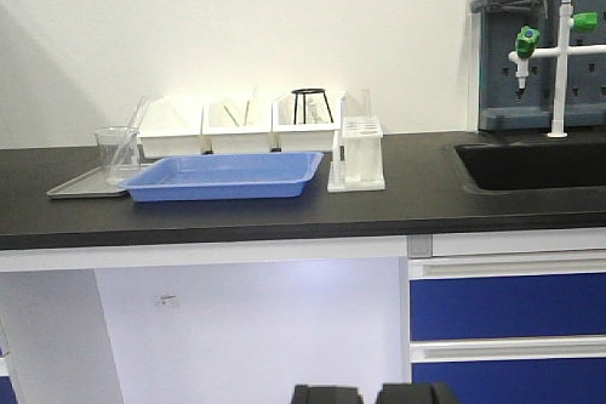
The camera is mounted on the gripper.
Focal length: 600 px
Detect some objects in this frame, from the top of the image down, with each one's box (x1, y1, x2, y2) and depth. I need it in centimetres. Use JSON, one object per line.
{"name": "white plastic bin", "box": [273, 89, 345, 152], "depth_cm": 132.0}
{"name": "white plastic bin", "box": [202, 93, 274, 154], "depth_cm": 145.8}
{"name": "white plastic bin", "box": [139, 96, 210, 158], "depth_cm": 150.8}
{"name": "blue plastic tray", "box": [120, 152, 322, 201], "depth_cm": 116.0}
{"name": "white flat tray", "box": [47, 167, 127, 199], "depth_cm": 114.6}

